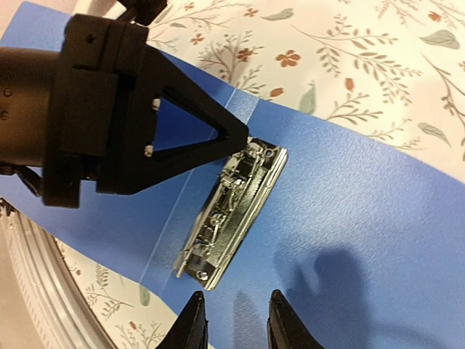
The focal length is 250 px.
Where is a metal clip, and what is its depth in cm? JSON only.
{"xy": [248, 178], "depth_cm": 15.2}
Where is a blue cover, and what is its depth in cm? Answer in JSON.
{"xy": [356, 233], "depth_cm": 12.1}
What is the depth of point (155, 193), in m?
0.15
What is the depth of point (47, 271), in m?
0.23
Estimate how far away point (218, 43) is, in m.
0.19
